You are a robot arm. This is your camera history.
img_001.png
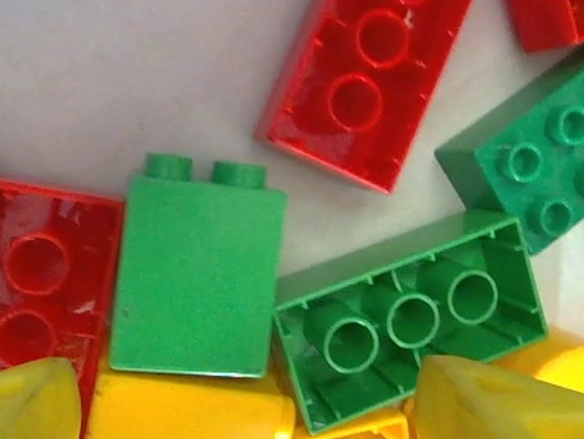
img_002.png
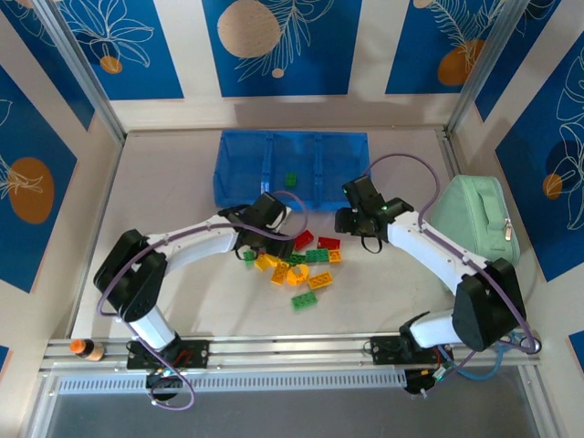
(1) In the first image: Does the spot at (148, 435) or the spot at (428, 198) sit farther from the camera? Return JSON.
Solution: {"estimate": "spot at (428, 198)"}
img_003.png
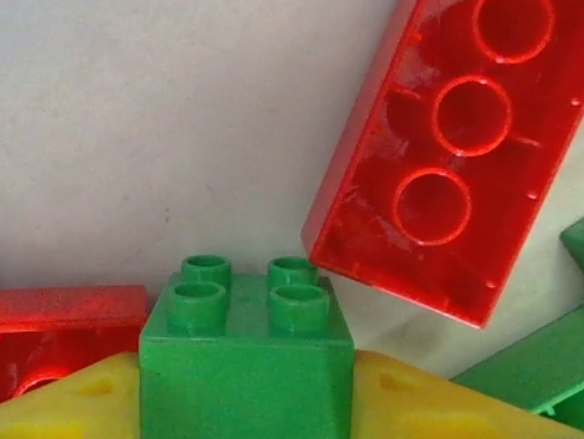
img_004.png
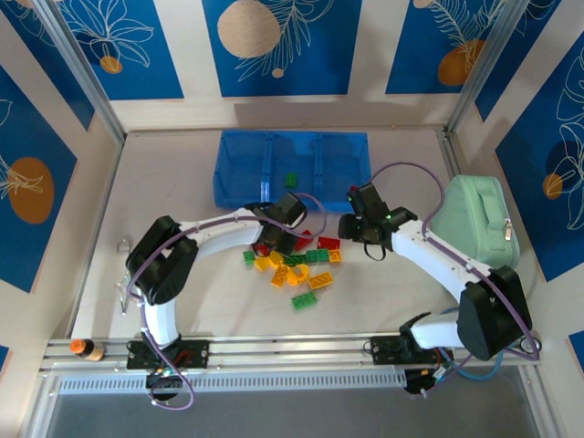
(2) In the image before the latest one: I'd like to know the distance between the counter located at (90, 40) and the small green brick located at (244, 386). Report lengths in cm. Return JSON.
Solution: {"estimate_cm": 7.1}
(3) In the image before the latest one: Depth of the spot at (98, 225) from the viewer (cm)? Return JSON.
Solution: {"estimate_cm": 11.5}
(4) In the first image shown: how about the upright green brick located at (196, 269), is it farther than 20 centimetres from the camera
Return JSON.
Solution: {"estimate": false}
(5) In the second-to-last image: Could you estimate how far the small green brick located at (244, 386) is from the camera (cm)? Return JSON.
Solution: {"estimate_cm": 8.5}
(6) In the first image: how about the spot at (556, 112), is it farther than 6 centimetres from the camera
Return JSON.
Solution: {"estimate": true}
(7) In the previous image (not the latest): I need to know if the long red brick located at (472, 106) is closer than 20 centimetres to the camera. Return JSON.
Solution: {"estimate": true}
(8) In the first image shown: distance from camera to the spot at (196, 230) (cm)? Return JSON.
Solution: {"estimate_cm": 11.4}
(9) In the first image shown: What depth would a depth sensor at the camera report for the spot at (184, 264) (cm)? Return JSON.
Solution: {"estimate_cm": 11.5}
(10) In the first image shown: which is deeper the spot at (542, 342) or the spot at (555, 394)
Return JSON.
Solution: {"estimate": "spot at (542, 342)"}
